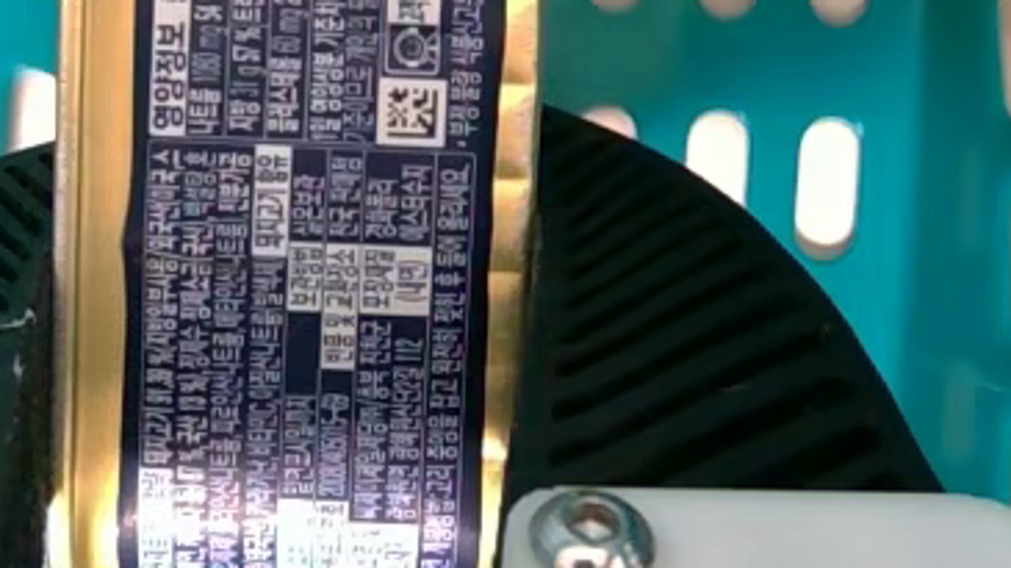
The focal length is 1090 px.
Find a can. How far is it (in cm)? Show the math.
Location: (333, 189)
Edge pixels: (59, 198), (529, 207)
Span in the image = sqrt((529 - 59)^2 + (207 - 198)^2) = 470 px
True span: about 4.7 cm
Depth = focal length * true span / span in the image = 1090 * 4.7 / 470 = 10.9 cm
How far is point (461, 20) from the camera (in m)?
0.109
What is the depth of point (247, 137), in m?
0.108
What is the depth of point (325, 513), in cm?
11.0
